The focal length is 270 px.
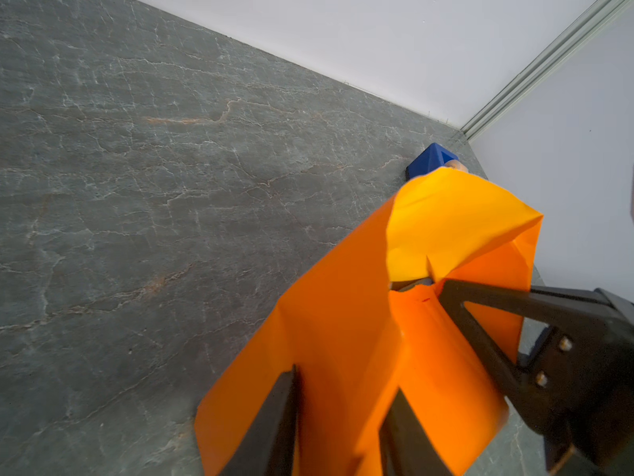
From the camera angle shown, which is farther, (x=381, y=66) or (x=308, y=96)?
(x=381, y=66)

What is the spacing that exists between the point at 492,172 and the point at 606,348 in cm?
68.1

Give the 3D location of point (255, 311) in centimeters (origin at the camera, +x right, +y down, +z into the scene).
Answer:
(-5.5, 6.2, 24.8)

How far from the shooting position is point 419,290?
168 mm

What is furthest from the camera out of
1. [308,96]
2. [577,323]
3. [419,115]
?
[419,115]

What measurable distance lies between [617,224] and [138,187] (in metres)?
0.767

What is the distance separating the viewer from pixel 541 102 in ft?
1.965

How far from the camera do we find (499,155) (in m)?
0.664

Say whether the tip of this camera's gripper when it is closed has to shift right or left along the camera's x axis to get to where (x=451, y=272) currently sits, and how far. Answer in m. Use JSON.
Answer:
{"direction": "right", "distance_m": 0.082}

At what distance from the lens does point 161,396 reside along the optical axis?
0.193 m

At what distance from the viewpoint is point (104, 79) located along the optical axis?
0.281m

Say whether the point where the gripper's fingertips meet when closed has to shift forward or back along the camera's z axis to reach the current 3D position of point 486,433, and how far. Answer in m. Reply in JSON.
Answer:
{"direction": "forward", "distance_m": 0.045}

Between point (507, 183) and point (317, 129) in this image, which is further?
point (507, 183)

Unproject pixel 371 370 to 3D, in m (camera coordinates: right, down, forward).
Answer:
(0.014, 0.031, 0.067)

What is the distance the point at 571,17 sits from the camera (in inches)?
20.85

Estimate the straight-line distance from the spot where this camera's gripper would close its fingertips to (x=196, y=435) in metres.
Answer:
0.145

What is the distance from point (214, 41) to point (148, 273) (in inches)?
13.17

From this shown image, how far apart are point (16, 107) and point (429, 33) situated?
1.931 feet

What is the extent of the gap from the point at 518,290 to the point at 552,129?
66.0cm

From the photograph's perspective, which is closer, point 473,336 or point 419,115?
point 473,336

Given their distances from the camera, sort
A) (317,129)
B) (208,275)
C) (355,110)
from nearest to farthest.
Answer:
(208,275)
(317,129)
(355,110)

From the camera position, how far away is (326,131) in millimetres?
416

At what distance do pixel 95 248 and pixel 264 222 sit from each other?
14.0cm

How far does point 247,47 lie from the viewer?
0.419m

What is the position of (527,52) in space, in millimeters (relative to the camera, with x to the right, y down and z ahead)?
(480, -394, 580)

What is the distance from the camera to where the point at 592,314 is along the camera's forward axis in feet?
0.376

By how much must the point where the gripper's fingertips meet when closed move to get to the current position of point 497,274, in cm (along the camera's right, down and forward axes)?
(10.0, -3.0, 5.5)
